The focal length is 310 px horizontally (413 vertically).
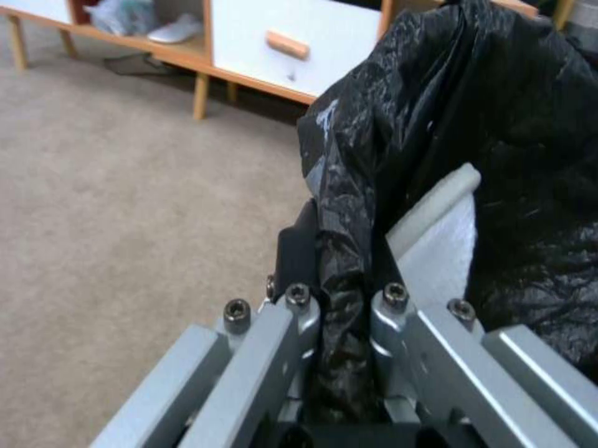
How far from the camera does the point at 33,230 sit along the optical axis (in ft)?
2.004

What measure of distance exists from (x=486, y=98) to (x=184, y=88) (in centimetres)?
123.1

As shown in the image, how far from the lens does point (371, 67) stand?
5.13 inches

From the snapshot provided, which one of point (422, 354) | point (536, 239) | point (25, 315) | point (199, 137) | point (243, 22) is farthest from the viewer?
point (199, 137)

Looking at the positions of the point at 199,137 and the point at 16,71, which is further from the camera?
the point at 16,71

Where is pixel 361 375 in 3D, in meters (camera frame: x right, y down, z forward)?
(0.019, 0.034, 0.090)

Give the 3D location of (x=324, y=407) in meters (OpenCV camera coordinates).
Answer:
(0.008, 0.042, 0.091)

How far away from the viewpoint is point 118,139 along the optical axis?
0.890 m

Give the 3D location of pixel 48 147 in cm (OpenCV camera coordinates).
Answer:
(-67.5, -15.5, 81.4)

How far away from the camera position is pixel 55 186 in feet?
2.327

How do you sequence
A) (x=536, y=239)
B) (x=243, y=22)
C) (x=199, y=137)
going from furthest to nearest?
1. (x=199, y=137)
2. (x=243, y=22)
3. (x=536, y=239)

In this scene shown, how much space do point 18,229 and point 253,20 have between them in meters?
0.646

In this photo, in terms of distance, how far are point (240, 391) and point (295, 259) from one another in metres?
0.049

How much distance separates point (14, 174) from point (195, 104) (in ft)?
1.623

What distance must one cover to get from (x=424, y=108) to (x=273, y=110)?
1069mm

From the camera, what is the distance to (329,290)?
0.098 m

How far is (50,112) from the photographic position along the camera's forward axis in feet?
3.080

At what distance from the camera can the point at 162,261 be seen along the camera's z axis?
1.979 feet

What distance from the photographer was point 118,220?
0.662 m

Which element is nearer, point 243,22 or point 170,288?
point 170,288

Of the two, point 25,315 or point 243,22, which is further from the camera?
point 243,22

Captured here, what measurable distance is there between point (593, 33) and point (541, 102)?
9.937 feet

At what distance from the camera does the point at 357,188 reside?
11.2 cm
